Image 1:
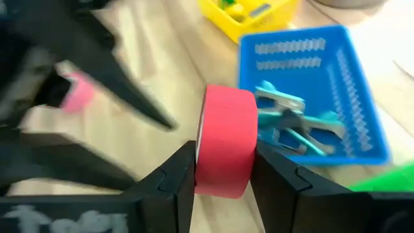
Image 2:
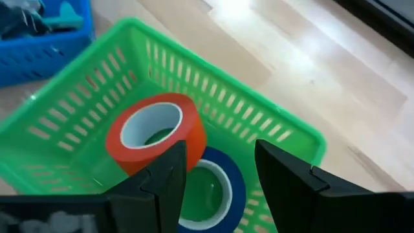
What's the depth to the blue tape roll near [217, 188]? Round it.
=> 6 inches.
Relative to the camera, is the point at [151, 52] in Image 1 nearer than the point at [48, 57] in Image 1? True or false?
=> False.
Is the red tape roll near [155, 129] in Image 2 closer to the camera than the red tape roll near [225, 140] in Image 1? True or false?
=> False.
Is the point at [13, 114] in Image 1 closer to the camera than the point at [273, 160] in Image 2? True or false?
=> False.
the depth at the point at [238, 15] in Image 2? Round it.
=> 9 inches.
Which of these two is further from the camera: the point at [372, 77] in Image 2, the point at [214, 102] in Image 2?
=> The point at [372, 77] in Image 2.
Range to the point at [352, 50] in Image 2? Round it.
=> 9 inches.
